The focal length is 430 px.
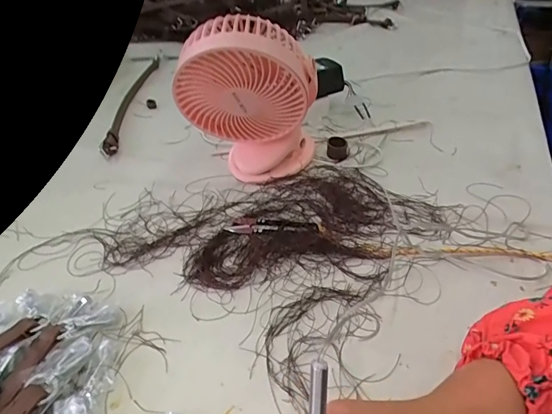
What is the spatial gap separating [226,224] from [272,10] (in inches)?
20.98

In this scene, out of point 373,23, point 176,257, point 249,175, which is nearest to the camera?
point 176,257

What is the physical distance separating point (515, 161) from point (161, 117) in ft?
1.553

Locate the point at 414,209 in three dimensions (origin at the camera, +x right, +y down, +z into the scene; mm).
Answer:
(150, 2, 461)

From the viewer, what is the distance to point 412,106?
1.966 feet

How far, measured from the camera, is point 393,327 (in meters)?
0.364

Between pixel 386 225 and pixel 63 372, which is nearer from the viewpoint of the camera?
pixel 63 372

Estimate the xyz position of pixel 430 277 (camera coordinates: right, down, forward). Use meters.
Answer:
(0.144, 0.066, 0.398)

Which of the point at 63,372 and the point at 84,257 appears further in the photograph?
the point at 84,257

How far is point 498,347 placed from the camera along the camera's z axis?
27.8 cm

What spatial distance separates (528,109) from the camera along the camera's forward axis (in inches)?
25.03

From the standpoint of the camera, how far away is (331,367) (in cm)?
34.1

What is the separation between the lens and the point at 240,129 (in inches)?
18.52

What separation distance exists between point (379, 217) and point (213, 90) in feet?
0.709

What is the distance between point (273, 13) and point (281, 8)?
0.025 m

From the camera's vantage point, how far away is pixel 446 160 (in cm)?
52.1

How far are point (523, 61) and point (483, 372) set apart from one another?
0.603 metres

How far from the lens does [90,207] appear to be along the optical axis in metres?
0.486

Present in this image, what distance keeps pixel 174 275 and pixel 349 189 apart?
0.689ft

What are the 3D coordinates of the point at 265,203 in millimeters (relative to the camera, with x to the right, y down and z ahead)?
(-12, -4, 481)

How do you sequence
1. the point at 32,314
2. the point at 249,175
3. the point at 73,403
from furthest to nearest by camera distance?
the point at 249,175
the point at 32,314
the point at 73,403

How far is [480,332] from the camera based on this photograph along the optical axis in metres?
0.320
